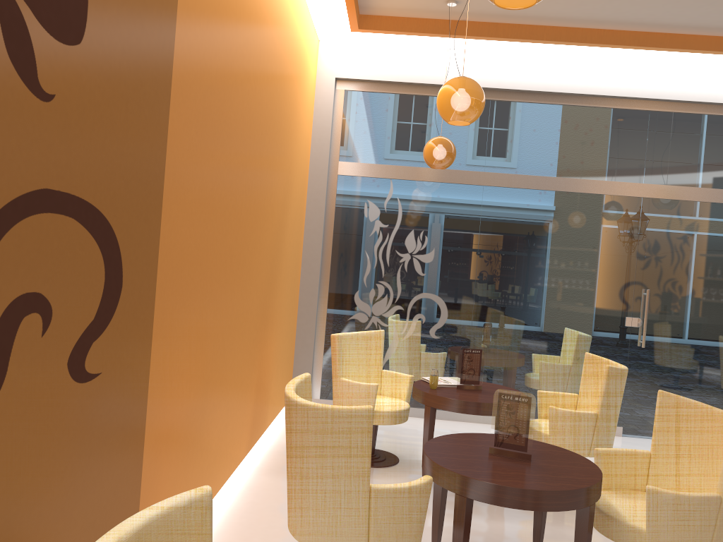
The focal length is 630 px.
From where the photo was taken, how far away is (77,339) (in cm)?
197

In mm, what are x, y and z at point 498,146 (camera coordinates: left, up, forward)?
(-1439, 1306, 6562)

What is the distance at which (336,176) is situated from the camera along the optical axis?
6646mm

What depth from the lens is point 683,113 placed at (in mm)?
6462

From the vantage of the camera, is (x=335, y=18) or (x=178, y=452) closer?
(x=178, y=452)

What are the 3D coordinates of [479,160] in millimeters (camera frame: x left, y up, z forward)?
(-1241, 1160, 6573)

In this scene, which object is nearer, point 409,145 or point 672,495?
point 672,495

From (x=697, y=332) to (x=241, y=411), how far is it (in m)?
4.82

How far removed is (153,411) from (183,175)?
1044mm

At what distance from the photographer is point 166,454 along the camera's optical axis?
289 centimetres

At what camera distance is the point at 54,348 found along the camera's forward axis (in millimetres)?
1835

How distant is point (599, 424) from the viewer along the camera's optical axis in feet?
14.5

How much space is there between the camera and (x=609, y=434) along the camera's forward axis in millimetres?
4478

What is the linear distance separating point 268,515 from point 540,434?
80.6 inches

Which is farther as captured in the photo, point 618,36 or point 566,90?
point 566,90

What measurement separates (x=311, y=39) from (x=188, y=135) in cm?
360

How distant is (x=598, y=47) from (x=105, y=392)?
572cm

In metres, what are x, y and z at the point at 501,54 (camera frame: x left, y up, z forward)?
(-1.45, 2.23, 6.47)

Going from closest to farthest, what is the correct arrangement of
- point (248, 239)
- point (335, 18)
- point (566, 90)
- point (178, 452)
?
point (178, 452), point (248, 239), point (335, 18), point (566, 90)

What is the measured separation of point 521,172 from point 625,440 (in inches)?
116

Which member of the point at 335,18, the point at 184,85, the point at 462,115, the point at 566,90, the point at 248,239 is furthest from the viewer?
the point at 566,90

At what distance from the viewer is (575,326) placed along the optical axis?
6.54 m

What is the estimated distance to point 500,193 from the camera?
6.57 metres
